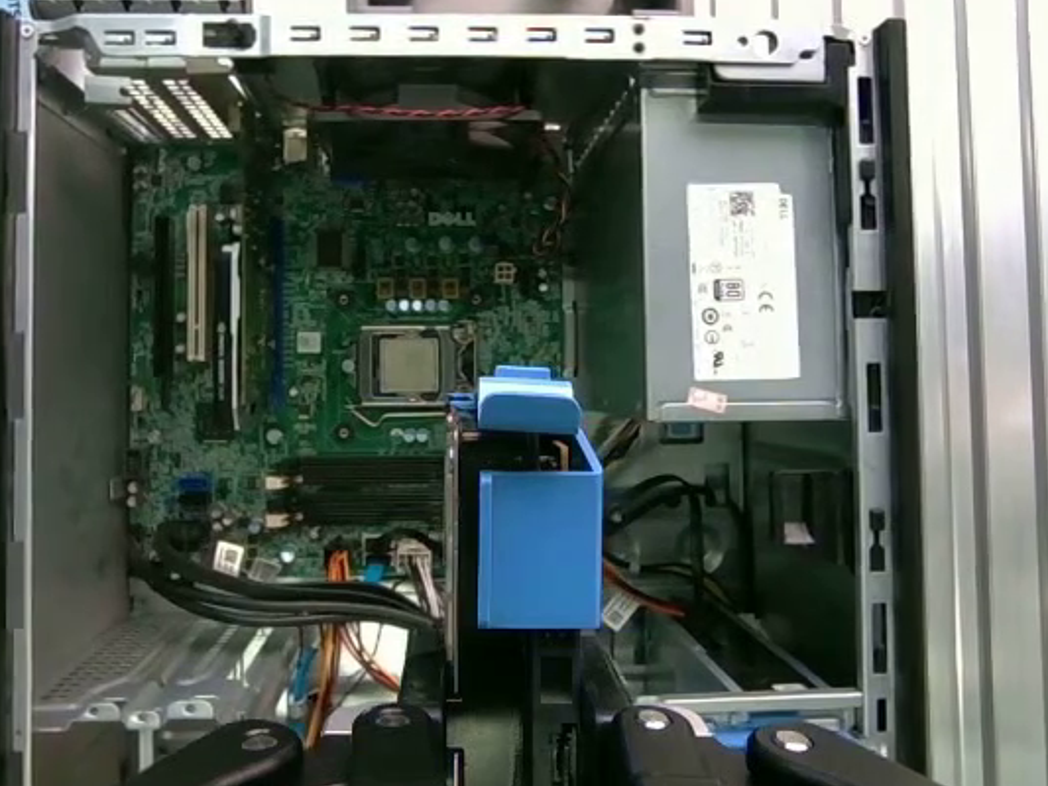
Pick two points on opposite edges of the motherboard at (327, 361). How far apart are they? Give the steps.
Physical span ≈ 24.0 cm
Endpoints: (133, 358), (561, 366)
Span in pixels = √((561 − 133)² + (366 − 358)²) = 428 px
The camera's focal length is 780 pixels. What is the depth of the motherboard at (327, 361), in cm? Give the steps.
Distance from the camera = focal length × physical span ÷ span in pixels = 780 × 24.0 ÷ 428 = 43.7 cm
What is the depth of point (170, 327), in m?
0.43
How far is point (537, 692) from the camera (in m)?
0.12
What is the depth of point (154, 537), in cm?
38.7
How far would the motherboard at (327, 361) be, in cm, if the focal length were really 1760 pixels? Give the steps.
Distance from the camera = focal length × physical span ÷ span in pixels = 1760 × 24.0 ÷ 428 = 98.7 cm
